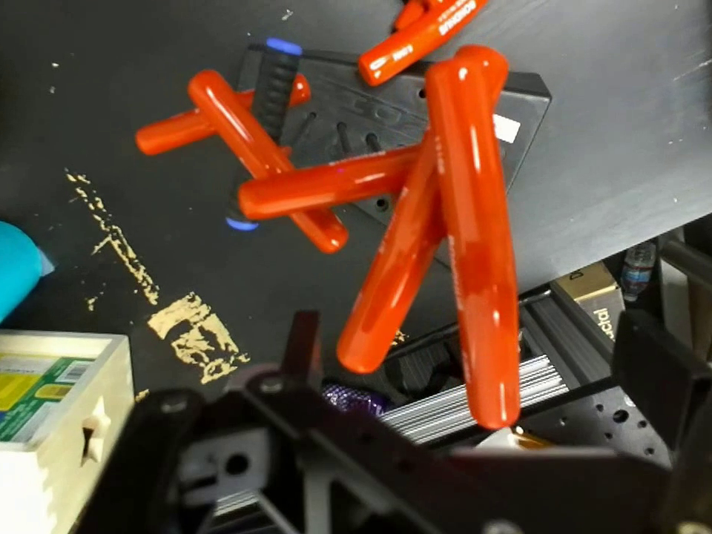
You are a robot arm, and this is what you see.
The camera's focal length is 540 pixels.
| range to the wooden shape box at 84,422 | 37.9 cm |
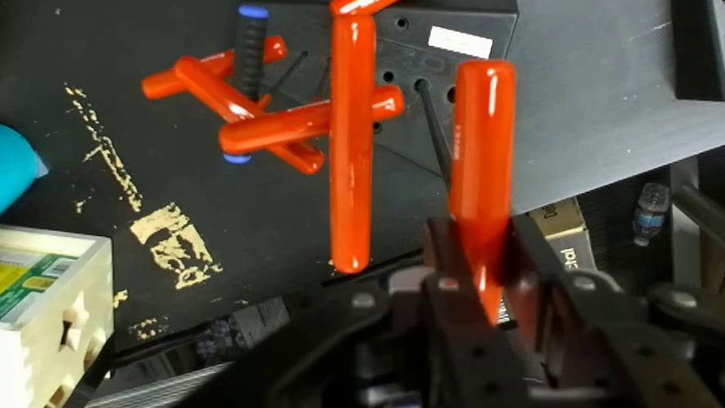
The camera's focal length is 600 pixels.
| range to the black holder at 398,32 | 42.5 cm |
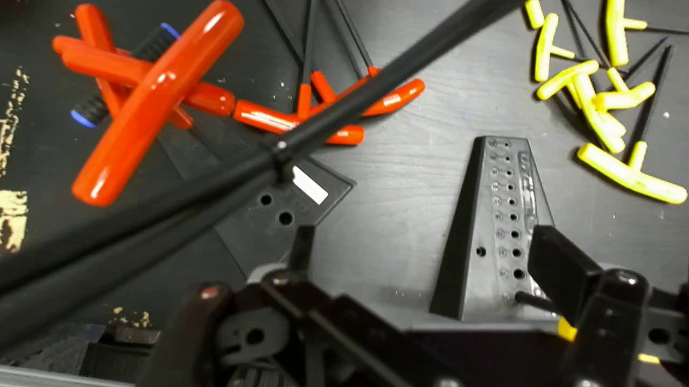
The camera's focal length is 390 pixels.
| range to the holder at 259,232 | 37.2 cm |
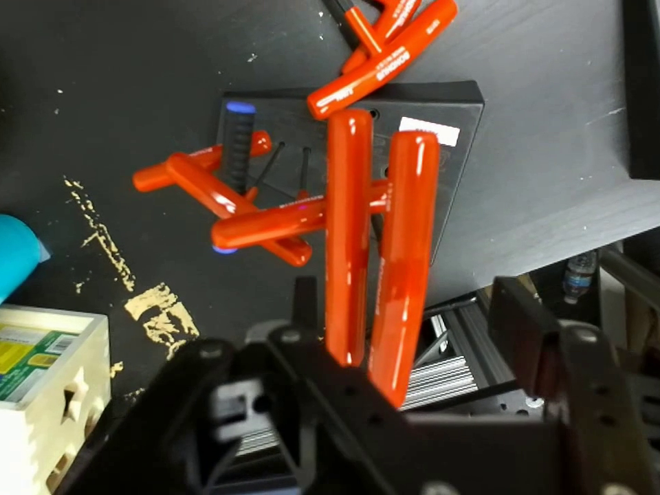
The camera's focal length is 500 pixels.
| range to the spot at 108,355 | 48.4 cm |
